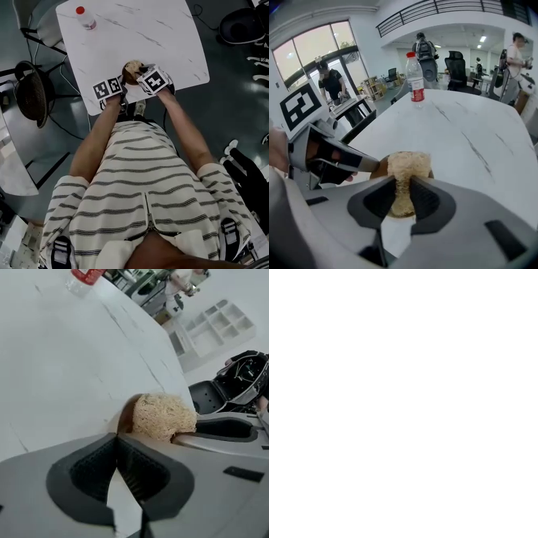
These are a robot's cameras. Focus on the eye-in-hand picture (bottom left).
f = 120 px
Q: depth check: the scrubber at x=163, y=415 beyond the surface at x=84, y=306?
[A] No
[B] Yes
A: A
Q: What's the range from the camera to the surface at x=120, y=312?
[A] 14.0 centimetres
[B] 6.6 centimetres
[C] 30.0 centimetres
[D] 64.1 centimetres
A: C
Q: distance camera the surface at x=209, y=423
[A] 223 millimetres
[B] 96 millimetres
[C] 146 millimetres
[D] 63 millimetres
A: C
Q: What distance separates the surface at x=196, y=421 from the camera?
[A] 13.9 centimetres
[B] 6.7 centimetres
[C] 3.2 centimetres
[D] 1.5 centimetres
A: A
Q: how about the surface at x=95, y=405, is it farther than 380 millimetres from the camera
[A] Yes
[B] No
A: B
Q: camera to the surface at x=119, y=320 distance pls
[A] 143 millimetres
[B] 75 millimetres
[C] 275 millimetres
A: C
